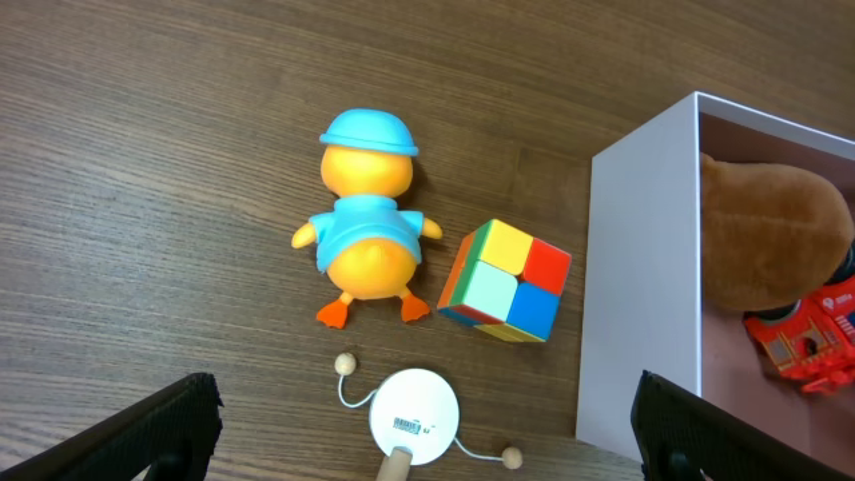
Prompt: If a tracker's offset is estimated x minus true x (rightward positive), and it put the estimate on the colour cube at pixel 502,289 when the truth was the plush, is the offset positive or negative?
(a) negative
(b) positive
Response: a

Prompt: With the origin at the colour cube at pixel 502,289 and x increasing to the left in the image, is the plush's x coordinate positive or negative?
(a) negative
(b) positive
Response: a

